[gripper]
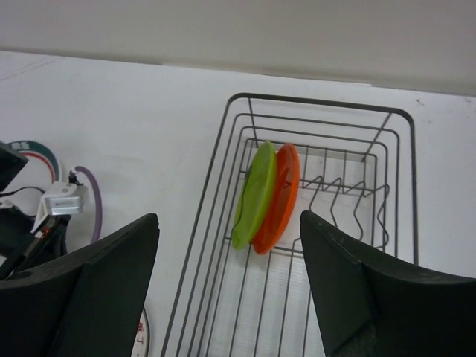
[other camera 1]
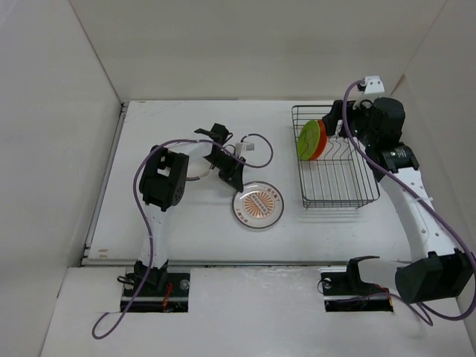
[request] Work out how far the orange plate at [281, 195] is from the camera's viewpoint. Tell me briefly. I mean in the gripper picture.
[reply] Depth: 13.4 inches.
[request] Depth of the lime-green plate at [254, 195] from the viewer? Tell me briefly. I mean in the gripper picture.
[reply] Depth: 14.5 inches.
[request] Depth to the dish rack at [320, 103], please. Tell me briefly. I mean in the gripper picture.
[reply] About 15.7 inches.
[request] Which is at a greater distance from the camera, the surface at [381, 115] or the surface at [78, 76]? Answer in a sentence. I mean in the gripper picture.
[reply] The surface at [78, 76] is the more distant one.
